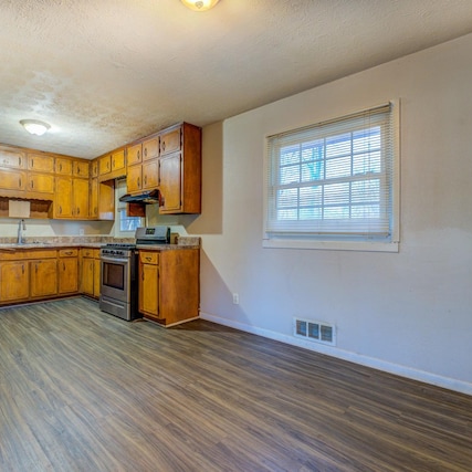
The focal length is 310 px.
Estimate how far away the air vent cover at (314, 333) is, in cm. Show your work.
Edge pixels: (294, 327), (335, 335)
Real size ≈ 38.8 cm
Apparent size = sqrt((335 - 294)^2 + (335 - 327)^2) = 42 px
Distance from the camera = focal length * real size / apparent size = 310 * 38.8 / 42 = 286.4 cm
